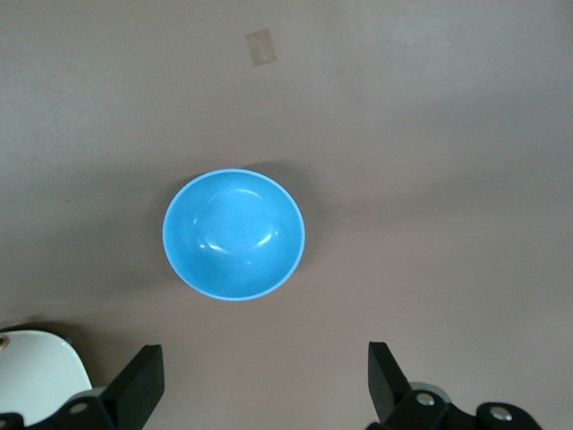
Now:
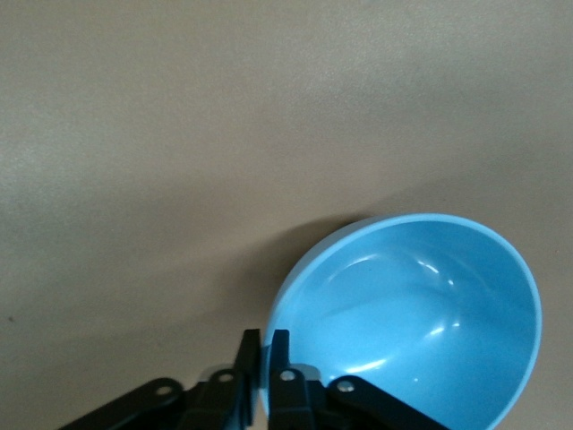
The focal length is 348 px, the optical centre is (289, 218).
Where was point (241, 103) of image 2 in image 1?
[188, 107]
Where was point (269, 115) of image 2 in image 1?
[201, 114]
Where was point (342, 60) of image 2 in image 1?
[241, 91]
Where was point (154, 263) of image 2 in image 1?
[138, 182]
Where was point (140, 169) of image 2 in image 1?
[136, 134]
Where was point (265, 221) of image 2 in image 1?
[196, 168]
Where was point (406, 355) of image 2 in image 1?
[265, 249]
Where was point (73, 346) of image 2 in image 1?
[95, 219]
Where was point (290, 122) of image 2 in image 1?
[212, 119]
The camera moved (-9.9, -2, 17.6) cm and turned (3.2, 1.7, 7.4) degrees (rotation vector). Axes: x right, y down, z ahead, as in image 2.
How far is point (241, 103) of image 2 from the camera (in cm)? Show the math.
In image 1: (188, 107)
Lens distortion: small
Corrected for the turn = (188, 107) rotated by (-3.2, -1.7, -7.4) degrees = (166, 141)
Disparity in x = 166 - 241 = -75 px
Pixels from centre = 166 - 289 = -123 px
Depth = (focal length × move right - pixels from centre × move ahead) / disparity = (348 × (-9.9) - (-123) × 17.6) / (-75) = (-3445.2 - (-2164.8)) / (-75) = -1280.4 / (-75) = 17.1 cm
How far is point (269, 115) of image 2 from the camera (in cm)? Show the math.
In image 1: (201, 114)
Lens distortion: small
Corrected for the turn = (201, 114) rotated by (-3.2, -1.7, -7.4) degrees = (180, 147)
Disparity in x = 180 - 269 = -89 px
Pixels from centre = 180 - 289 = -109 px
Depth = (focal length × move right - pixels from centre × move ahead) / disparity = (348 × (-9.9) - (-109) × 17.6) / (-89) = (-3445.2 - (-1918.4)) / (-89) = -1526.8 / (-89) = 17.2 cm
